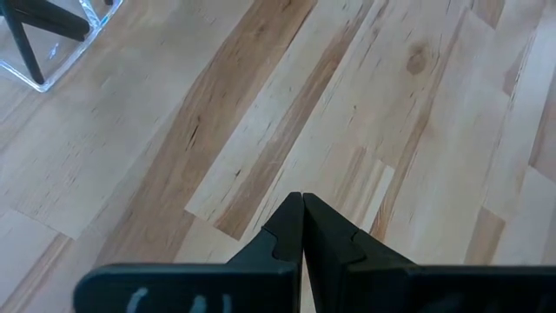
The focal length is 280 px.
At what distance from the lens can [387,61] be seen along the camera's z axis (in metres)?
0.263

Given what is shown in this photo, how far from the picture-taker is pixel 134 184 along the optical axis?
0.190 metres

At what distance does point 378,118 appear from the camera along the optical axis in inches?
9.83

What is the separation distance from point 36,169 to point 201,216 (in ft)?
0.354

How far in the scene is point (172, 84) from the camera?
0.682 feet

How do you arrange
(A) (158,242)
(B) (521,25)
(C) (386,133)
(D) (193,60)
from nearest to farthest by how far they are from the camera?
(A) (158,242), (D) (193,60), (C) (386,133), (B) (521,25)

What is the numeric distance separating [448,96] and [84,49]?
1.031 ft

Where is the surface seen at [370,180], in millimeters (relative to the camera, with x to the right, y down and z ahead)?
(76, 18, 238)

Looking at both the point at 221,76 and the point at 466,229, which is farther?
the point at 466,229

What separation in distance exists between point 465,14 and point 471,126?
126mm

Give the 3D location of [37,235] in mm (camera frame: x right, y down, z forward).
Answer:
(-150, 47, 172)

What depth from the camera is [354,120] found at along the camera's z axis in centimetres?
24.3

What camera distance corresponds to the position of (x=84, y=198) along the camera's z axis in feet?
0.595

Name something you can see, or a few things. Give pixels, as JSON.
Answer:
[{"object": "clear holder", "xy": [53, 53]}]

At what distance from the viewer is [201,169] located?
8.01 inches

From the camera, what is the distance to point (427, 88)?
270 mm

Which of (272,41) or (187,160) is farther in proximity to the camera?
(272,41)

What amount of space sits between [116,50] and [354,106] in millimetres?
191
